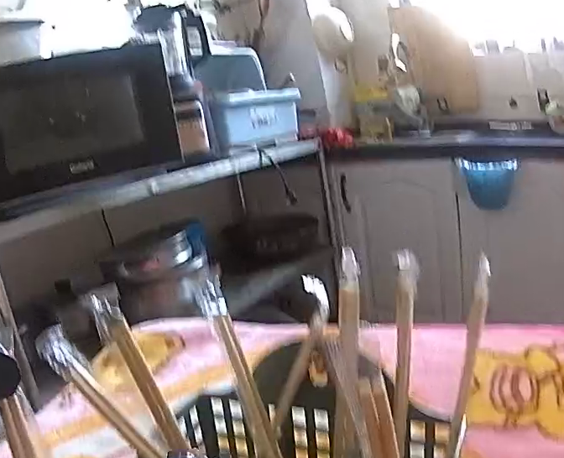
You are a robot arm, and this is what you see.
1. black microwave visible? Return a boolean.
True
